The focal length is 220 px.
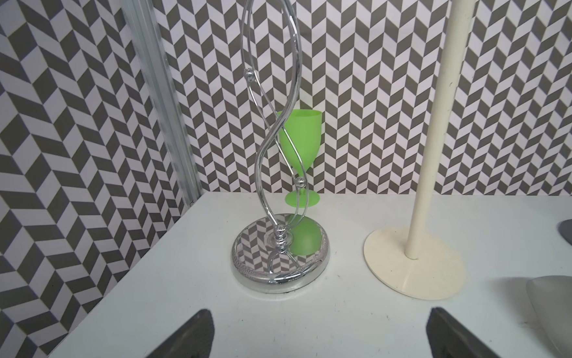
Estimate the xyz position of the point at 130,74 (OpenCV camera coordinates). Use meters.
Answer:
(-0.283, -0.178, 0.442)

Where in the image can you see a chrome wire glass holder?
[279,250]

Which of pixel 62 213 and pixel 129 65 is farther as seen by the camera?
pixel 129 65

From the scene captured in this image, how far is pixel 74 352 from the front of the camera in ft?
0.87

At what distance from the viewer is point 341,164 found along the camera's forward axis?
20.07 inches

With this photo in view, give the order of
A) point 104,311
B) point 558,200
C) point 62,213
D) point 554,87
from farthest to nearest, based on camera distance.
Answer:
point 558,200 > point 554,87 > point 62,213 > point 104,311

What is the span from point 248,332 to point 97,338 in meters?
0.18

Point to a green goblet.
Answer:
(299, 141)

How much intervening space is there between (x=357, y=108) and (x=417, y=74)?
0.406ft

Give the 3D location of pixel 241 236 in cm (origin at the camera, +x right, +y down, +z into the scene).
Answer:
(-7.0, 9.1, 36.9)

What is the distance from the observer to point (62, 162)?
34.0cm

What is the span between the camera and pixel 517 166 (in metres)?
0.45

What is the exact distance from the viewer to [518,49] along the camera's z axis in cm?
36.2

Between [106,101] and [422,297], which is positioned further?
[106,101]

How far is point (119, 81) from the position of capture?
1.393ft

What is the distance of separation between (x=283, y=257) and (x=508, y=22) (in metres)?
0.53

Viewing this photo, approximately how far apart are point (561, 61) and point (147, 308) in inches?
30.60

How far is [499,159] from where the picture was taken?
44.6 centimetres

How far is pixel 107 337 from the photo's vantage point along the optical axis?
274 millimetres
